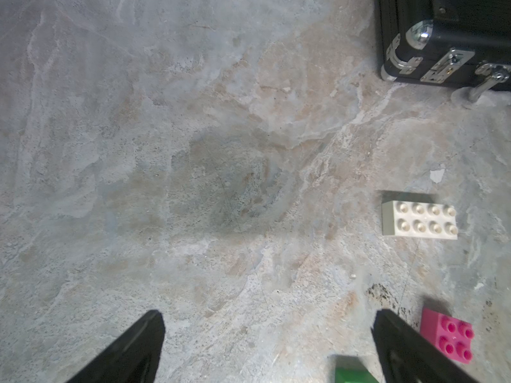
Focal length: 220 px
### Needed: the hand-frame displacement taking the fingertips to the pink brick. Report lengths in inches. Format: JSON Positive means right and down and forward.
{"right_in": 6.3, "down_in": 3.9, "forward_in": 2.2}

